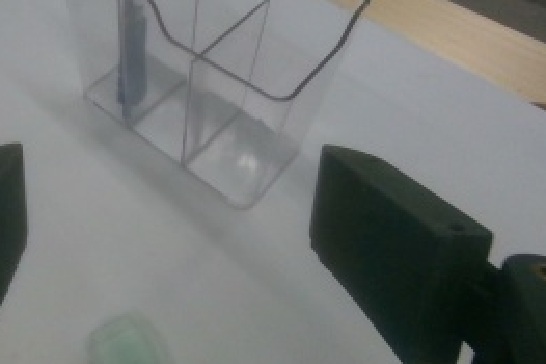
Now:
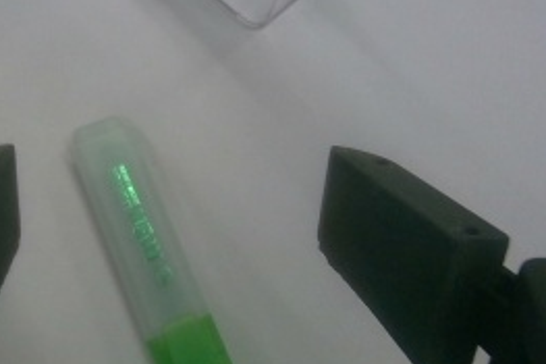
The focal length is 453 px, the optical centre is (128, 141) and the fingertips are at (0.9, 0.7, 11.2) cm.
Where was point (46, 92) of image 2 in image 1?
[62, 290]
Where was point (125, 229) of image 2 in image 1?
out of view
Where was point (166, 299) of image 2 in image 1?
out of view
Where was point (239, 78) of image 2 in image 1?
[236, 259]
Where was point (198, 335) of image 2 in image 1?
out of view
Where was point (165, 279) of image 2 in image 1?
out of view
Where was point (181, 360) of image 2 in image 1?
out of view
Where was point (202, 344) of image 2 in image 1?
out of view
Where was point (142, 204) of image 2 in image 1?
out of view
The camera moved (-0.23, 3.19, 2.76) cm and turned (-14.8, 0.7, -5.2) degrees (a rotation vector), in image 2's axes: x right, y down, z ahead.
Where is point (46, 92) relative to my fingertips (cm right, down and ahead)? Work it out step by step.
Match in image 1: (62, 290)
Lens distortion: small
With the camera's turn undone = (62, 290) rotated by (14.8, -0.7, 5.2) degrees = (52, 162)
Shift in y = 162 - 92 = 70 px
Pixels from centre = 162 - 141 = 21 px
Depth = (focal length × move down - pixels from centre × move ahead) / shift = (453 × 3.19 - 21 × 2.76) / 70 = (1445.07 - 57.96) / 70 = 1387.11 / 70 = 19.8 cm
Right of the camera = (x - centre x) × depth / focal length = (46 - 128) × 19.8 / 453 = -3.6 cm
Down from the camera = (y - centre y) × depth / focal length = (92 - 141) × 19.8 / 453 = -2.1 cm
Offset = (right, down, depth) - fingertips = (-3.6, -2.1, 19.8) - (0.9, 0.7, 11.2) = (-4.5, -2.8, 8.6) cm
If I closed now, would that point be between the fingertips? no
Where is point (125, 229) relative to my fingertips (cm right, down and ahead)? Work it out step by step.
Match in image 1: out of view, so can't triangulate
Depth ≈ 16.0 cm
Right of the camera = (x - centre x) × depth / focal length = (125 - 128) × 16.0 / 453 = -0.1 cm
Down from the camera = (y - centre y) × depth / focal length = (229 - 141) × 16.0 / 453 = 3.1 cm
Offset = (right, down, depth) - fingertips = (-0.1, 3.1, 16.0) - (0.9, 0.7, 11.2) = (-1.0, 2.4, 4.8) cm
If I closed now, would that point be between the fingertips? no
